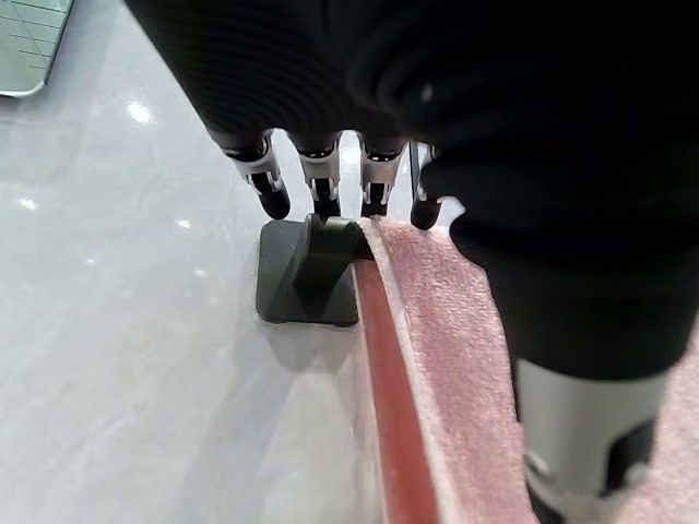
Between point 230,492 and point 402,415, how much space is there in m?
0.103

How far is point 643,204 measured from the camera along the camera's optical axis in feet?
0.150

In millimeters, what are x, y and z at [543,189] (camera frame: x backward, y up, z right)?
(-48, 13, 26)

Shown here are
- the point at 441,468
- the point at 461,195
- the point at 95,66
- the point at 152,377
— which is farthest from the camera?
the point at 95,66

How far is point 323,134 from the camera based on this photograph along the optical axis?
3.76 inches

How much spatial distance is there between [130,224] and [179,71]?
177mm

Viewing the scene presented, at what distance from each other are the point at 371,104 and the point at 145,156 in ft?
0.763

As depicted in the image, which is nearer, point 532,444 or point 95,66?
point 532,444

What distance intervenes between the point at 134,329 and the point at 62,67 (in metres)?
0.205

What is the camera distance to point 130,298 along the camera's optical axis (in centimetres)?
20.4

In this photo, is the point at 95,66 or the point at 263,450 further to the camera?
the point at 95,66

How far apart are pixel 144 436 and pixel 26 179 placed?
176mm

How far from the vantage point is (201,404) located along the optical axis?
195 mm

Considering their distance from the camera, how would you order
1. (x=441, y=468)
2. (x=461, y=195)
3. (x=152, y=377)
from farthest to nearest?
1. (x=152, y=377)
2. (x=441, y=468)
3. (x=461, y=195)

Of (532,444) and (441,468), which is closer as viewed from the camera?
(532,444)

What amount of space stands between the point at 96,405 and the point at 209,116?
174mm

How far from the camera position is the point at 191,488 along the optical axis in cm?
18.0

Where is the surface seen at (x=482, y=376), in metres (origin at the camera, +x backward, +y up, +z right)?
(-0.180, -0.049, 0.066)

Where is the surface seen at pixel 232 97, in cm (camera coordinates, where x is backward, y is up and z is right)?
(-7.8, 4.3, -2.9)

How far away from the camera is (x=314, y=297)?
22.3 cm

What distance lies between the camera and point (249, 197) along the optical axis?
249 mm

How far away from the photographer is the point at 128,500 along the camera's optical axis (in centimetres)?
17.2

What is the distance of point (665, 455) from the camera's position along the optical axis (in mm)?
188
